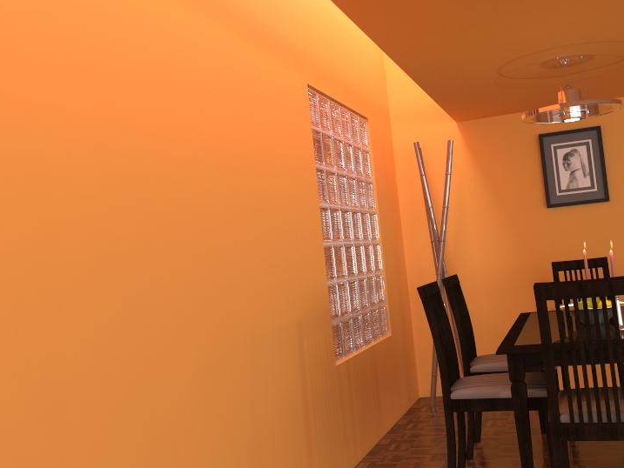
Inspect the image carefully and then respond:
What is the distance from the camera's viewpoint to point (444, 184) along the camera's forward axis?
192 inches

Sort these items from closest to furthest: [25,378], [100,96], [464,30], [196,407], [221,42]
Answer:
[25,378] → [100,96] → [196,407] → [221,42] → [464,30]

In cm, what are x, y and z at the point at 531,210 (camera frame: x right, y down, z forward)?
(135, -14, 470)

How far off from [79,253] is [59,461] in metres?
0.44

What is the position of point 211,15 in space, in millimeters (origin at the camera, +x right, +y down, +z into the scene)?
(-329, -714, 2511)

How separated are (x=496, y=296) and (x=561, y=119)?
1.64 meters

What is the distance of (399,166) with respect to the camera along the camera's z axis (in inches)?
196

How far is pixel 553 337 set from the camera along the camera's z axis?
107 inches

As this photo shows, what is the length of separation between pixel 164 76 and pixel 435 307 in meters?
1.44

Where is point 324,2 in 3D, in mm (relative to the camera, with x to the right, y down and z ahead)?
(61, -1150, 3804)

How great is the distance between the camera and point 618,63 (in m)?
3.59

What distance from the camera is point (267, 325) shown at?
268 cm

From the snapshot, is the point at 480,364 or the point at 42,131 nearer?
the point at 42,131

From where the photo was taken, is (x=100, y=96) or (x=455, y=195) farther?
(x=455, y=195)

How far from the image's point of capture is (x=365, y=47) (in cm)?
454

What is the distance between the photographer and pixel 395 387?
4.34 metres

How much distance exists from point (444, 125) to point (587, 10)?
7.18 feet

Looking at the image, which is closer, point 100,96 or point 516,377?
point 100,96

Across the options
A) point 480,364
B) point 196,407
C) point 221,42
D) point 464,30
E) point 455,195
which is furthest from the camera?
point 455,195

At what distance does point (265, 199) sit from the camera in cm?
279

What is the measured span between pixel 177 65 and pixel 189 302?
0.69m

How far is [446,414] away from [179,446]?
3.85ft

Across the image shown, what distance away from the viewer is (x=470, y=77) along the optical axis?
11.8 feet
